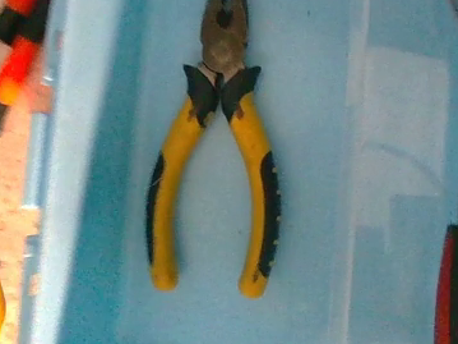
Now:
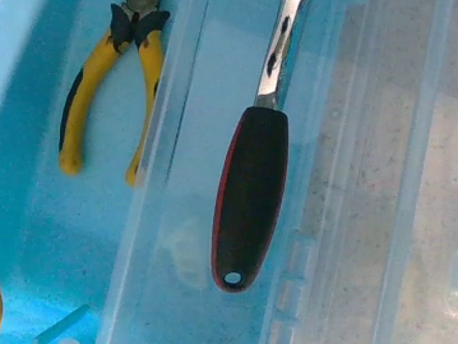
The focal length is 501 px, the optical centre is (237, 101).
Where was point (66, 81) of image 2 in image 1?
[143, 171]
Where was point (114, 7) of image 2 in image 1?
[188, 69]
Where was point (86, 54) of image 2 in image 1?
[161, 132]
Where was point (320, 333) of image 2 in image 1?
out of view
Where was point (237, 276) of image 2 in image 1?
out of view
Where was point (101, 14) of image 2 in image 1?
[170, 79]
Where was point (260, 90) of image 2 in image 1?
out of view
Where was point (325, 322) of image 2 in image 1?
out of view
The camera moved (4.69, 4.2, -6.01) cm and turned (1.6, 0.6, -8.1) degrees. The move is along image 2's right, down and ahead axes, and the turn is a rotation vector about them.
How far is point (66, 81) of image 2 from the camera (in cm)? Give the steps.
Same point in image 1: (143, 171)
Lens distortion: small
Corrected for the turn = (143, 171) rotated by (-1.6, -0.6, 8.1) degrees = (127, 171)
Parallax in y = 171 - 81 = 90 px
Pixels from centre = 171 - 101 = 70 px
Depth = (focal length * move down - pixels from centre * move ahead) / parallax = (501 * 4.2 - 70 * (-6.01)) / 90 = (2104.2 - (-420.7)) / 90 = 2524.9 / 90 = 28.1 cm
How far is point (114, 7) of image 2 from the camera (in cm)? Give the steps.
Same point in image 1: (188, 69)
Lens distortion: small
Corrected for the turn = (188, 69) rotated by (-1.6, -0.6, 8.1) degrees = (187, 76)
Parallax in x = 187 - 114 = 73 px
Pixels from centre = 187 - 237 = -50 px
Depth = (focal length * move right - pixels from centre * move ahead) / parallax = (501 * 4.69 - (-50) * (-6.01)) / 73 = (2349.69 - 300.5) / 73 = 2049.19 / 73 = 28.1 cm
